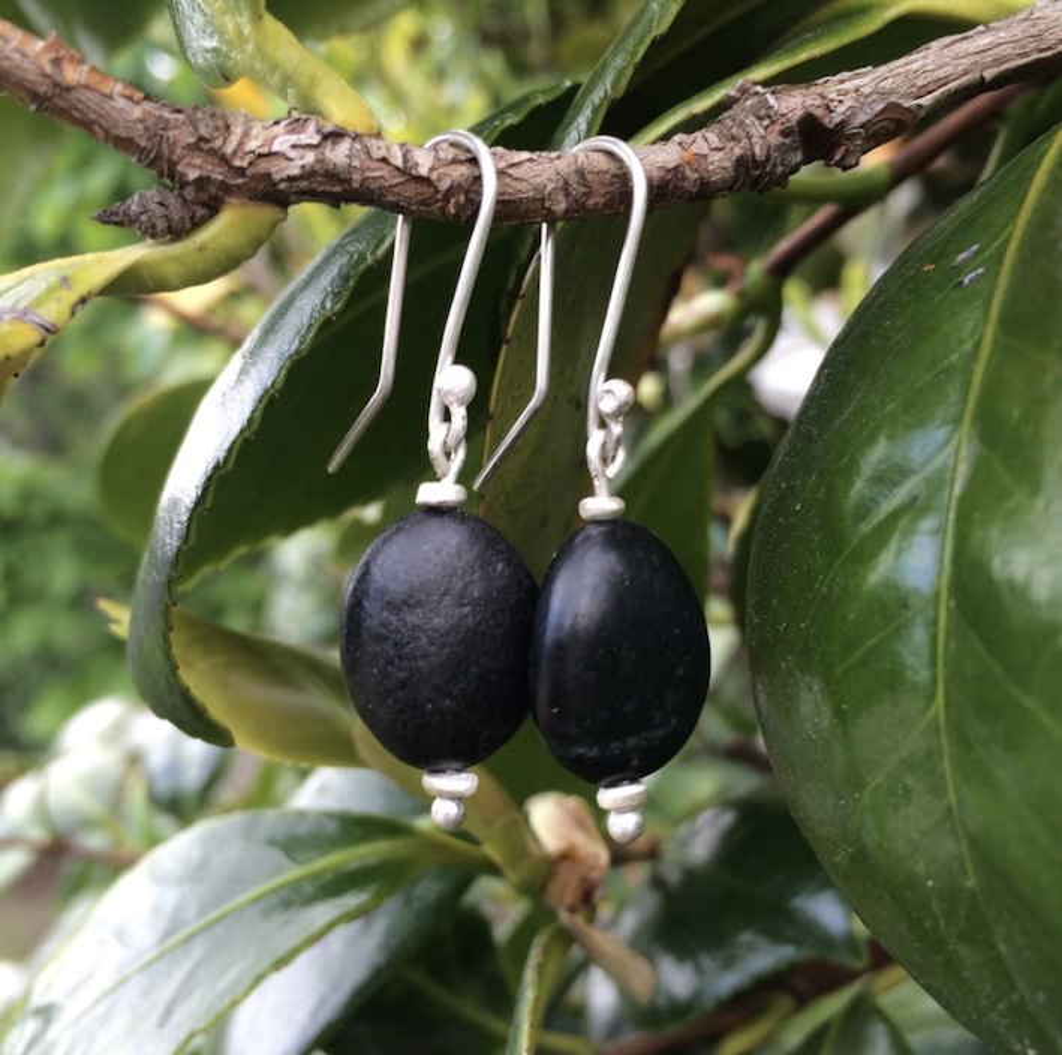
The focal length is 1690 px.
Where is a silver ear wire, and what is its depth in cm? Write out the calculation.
Position in the image: (599, 387)
Edge pixels: (599, 519), (626, 144)
Span in pixels = √((626 − 599)² + (519 − 144)²) = 376 px
Physical span ≈ 2.5 cm
Depth = focal length × physical span ÷ span in pixels = 1690 × 2.5 ÷ 376 = 11.2 cm
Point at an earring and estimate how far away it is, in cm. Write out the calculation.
Position in the image: (614, 604)
Edge pixels: (608, 137), (614, 838)
Span in pixels = √((614 − 608)² + (838 − 137)²) = 701 px
Physical span ≈ 4.4 cm
Depth = focal length × physical span ÷ span in pixels = 1690 × 4.4 ÷ 701 = 10.6 cm
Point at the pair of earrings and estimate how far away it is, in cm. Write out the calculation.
Position in the image: (486, 600)
Edge pixels: (474, 138), (617, 839)
Span in pixels = √((617 − 474)² + (839 − 138)²) = 715 px
Physical span ≈ 4.5 cm
Depth = focal length × physical span ÷ span in pixels = 1690 × 4.5 ÷ 715 = 10.6 cm
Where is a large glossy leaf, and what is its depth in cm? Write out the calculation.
Position in the image: (309, 418)
Edge pixels: (134, 675), (560, 86)
Span in pixels = √((560 − 134)² + (675 − 86)²) = 727 px
Physical span ≈ 5.7 cm
Depth = focal length × physical span ÷ span in pixels = 1690 × 5.7 ÷ 727 = 13.3 cm
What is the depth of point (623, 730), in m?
0.104
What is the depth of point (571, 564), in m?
0.105
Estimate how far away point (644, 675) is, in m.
0.104
